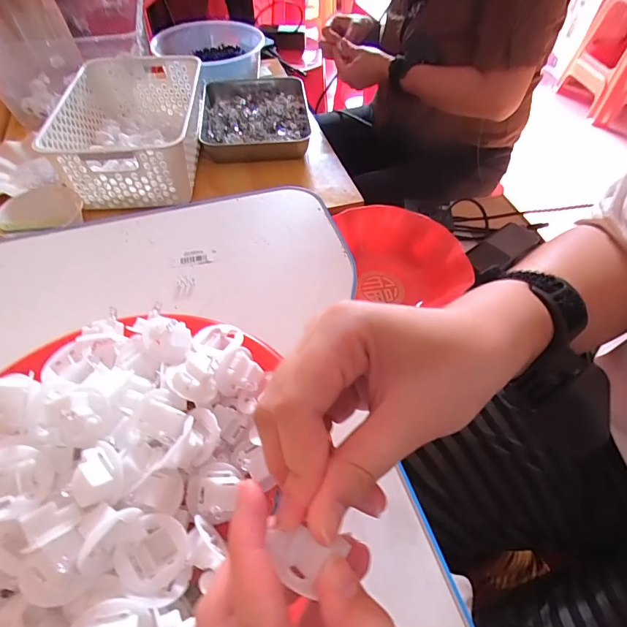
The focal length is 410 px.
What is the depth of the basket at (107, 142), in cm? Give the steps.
Edge pixels: (33, 141), (198, 141)
Real span ≈ 28.6 cm
Span in pixels = 198 - 33 = 165 px
Depth = focal length * real span / span in pixels = 410 * 28.6 / 165 = 71.1 cm
